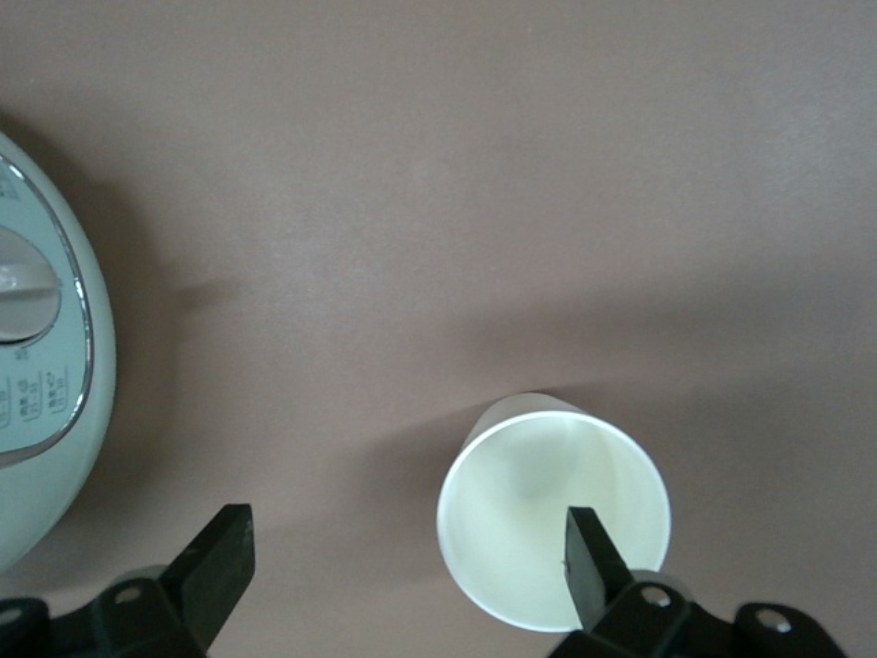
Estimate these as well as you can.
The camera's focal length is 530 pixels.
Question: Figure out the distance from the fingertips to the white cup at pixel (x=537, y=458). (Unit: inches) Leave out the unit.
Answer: 4.3

